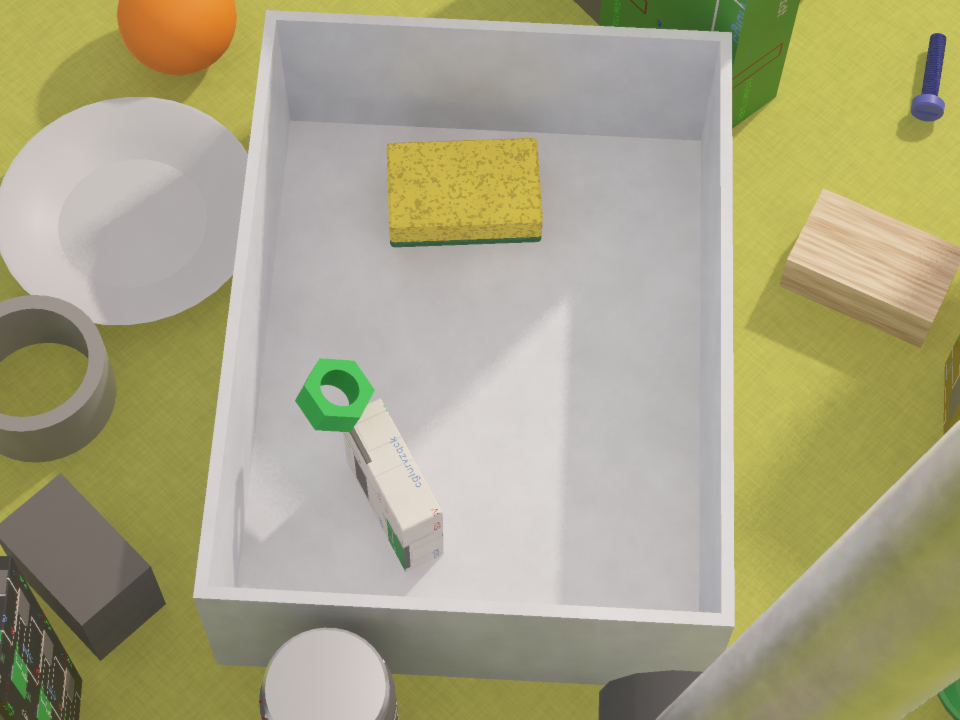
1. Find the distance between the plate at (125, 209) and the camera.
about 134 cm
2. Find the distance between the block at (871, 267) and the camera.
about 129 cm
3. Find the distance between the nut at (342, 379) and the camera.
about 119 cm
4. Find the distance between the box at (395, 487) and the camera.
about 118 cm
5. Find the distance between the spot at pixel (217, 39) and the camera.
about 135 cm
6. Find the distance between the spot at pixel (66, 443) and the camera.
about 125 cm
